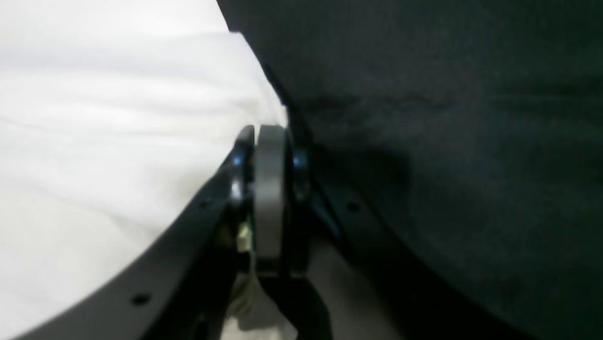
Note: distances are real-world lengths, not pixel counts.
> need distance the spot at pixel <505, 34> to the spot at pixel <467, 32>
17 mm.
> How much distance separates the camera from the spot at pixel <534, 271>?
188 mm.
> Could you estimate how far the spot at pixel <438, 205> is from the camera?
184 mm.
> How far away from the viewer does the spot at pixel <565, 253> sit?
187 mm.
